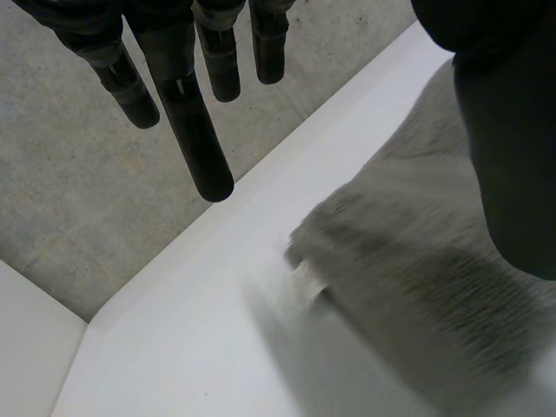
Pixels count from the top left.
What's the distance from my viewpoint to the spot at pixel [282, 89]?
~26.0 in
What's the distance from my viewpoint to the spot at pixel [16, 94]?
~20.8 in
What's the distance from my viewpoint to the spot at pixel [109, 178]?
~23.4 in
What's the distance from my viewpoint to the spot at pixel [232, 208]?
~21.3 in
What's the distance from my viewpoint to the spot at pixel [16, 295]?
~20.4 in
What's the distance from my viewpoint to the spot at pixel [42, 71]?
~21.0 in
